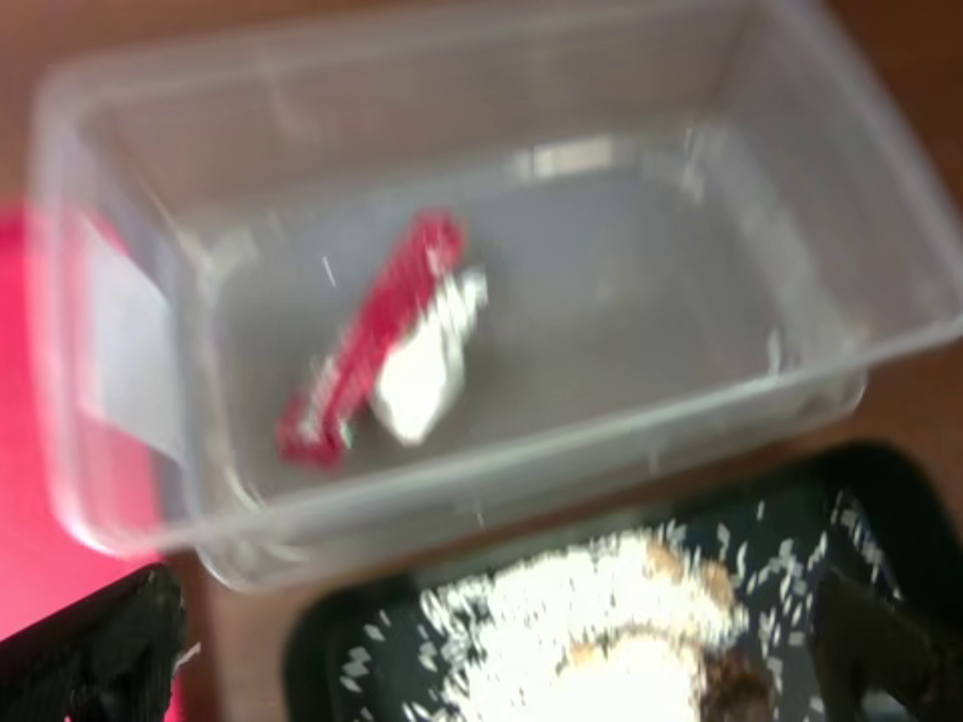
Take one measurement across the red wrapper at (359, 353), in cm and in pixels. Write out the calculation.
Real size ≈ 13.2 cm
Opposite edges: (296, 460), (445, 212)
Size in the image = √((445 - 296)² + (460 - 212)²) = 289 px
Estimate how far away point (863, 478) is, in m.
0.289
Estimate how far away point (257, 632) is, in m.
0.264
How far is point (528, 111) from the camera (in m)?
0.311
